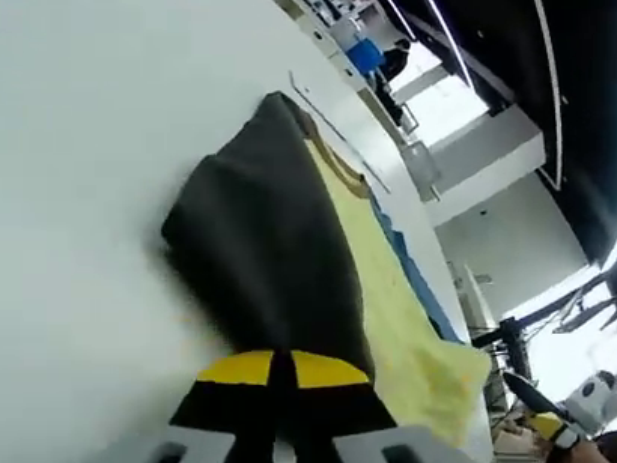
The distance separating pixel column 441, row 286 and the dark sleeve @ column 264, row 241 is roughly twenty-three inches.
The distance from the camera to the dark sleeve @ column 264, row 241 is six inches.
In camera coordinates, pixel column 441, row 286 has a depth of twenty-five inches.
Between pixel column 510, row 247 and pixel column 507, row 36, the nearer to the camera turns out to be pixel column 507, row 36.
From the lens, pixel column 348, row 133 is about twenty-one inches away.
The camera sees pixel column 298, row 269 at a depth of six inches.
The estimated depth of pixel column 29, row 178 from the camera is three inches.
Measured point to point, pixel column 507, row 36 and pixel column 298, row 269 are one hundred seventy-eight inches apart.
